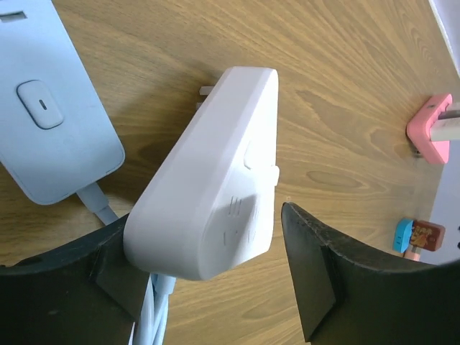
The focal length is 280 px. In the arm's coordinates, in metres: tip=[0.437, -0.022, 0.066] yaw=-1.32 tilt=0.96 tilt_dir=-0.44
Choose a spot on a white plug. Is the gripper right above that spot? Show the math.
White plug: at (216, 180)
Going straight down, the gripper lands at: (221, 207)
Gap right in the image ≈ -0.025 m
Gap up in the image ≈ 0.023 m
Image right, in the arm's axes = (cos(yaw), sin(yaw)) = (cos(-1.32), sin(-1.32)) = (0.248, -0.969)
Image up, in the arm's axes = (-sin(yaw), cos(yaw)) = (0.969, 0.248)
Move = gap right · image right + gap up · image up = -0.025 · (0.248, -0.969) + 0.023 · (0.969, 0.248) = (0.016, 0.030) m
Target = tip + move = (0.437, -0.022) + (0.016, 0.030) = (0.453, 0.008) m
Distance to move = √(0.016² + 0.030²) = 0.034 m
Lined up (within 0.02 m)? 0.034 ≥ 0.02, so no
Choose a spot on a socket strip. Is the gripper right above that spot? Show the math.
Socket strip: at (50, 116)
Going straight down, the gripper lands at: (221, 207)
Gap right in the image ≈ -0.068 m
Gap up in the image ≈ 0.047 m
Image right, in the arm's axes = (cos(yaw), sin(yaw)) = (cos(-1.32), sin(-1.32)) = (0.248, -0.969)
Image up, in the arm's axes = (-sin(yaw), cos(yaw)) = (0.969, 0.248)
Move = gap right · image right + gap up · image up = -0.068 · (0.248, -0.969) + 0.047 · (0.969, 0.248) = (0.029, 0.078) m
Target = tip + move = (0.437, -0.022) + (0.029, 0.078) = (0.466, 0.056) m
Distance to move = √(0.029² + 0.078²) = 0.083 m
Lined up (within 0.02 m)? 0.083 ≥ 0.02, so no
